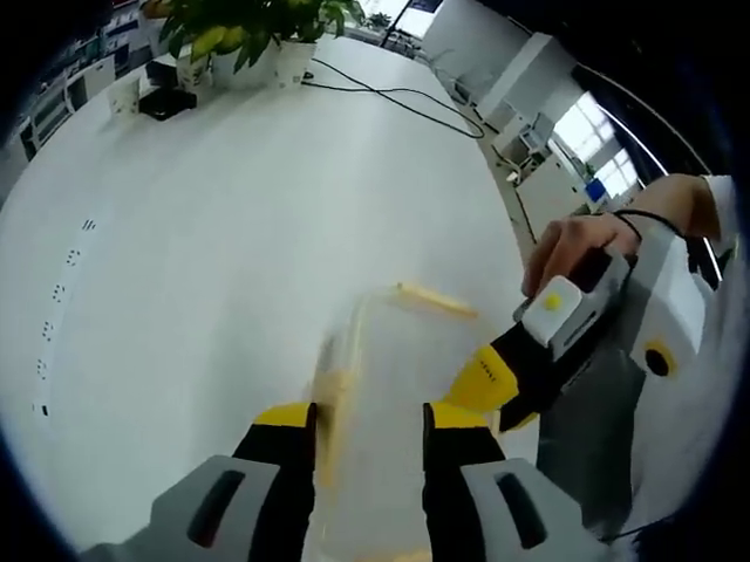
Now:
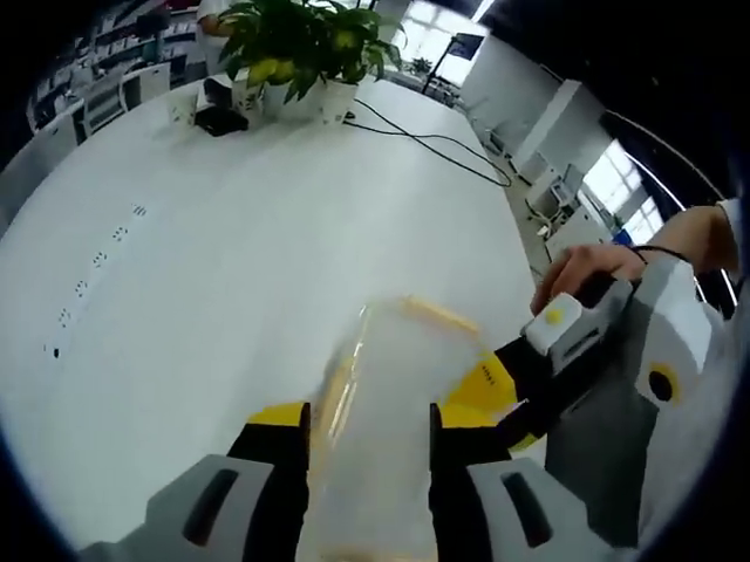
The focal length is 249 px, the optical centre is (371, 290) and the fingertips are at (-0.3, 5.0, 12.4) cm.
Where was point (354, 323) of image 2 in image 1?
[342, 314]
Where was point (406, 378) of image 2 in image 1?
[407, 375]
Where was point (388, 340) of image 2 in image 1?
[384, 334]
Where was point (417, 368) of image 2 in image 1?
[417, 362]
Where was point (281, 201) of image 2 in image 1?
[243, 186]
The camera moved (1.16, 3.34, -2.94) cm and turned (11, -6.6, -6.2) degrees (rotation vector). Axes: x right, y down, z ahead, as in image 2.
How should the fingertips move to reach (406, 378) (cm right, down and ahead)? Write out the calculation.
Same point in image 1: (407, 375)
Lens distortion: small
Corrected for the turn = (407, 375) rotated by (-11, 6.6, 6.2) degrees = (428, 441)
Shift in y = 441 − 378 = 63 px
Pixels from centre = 441 − 290 = 151 px
Depth = (focal length × move down − pixels from centre × move ahead) ÷ shift = (249 × 3.34 − 151 × (-2.94)) ÷ 63 = (831.66 − (-443.94)) ÷ 63 = 1275.6 ÷ 63 = 20.2 cm
Right of the camera ≈ 3.0 cm
Down from the camera ≈ 7.6 cm
Offset = (right, down, depth) − fingertips = (3.0, 7.6, 20.2) − (-0.3, 5.0, 12.4) = (3.3, 2.6, 7.8) cm
Between the fingers? no
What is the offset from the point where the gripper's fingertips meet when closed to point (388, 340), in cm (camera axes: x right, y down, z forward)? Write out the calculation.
Same point in image 1: (384, 334)
Lens distortion: small
Corrected for the turn = (384, 334) rotated by (-11, 6.6, 6.2) degrees = (407, 389)
Shift in y = 389 − 340 = 49 px
Pixels from centre = 389 − 290 = 99 px
Depth = (focal length × move down − pixels from centre × move ahead) ÷ shift = (249 × 3.34 − 99 × (-2.94)) ÷ 49 = (831.66 − (-291.06)) ÷ 49 = 1122.72 ÷ 49 = 22.9 cm
Right of the camera = (x − centre x) × depth ÷ focal length = (388 − 371) × 22.9 ÷ 249 = 1.6 cm
Down from the camera = (y − centre y) × depth ÷ focal length = (340 − 290) × 22.9 ÷ 249 = 4.6 cm
Offset = (right, down, depth) − fingertips = (1.6, 4.6, 22.9) − (-0.3, 5.0, 12.4) = (1.9, -0.4, 10.5) cm
Between the fingers? no
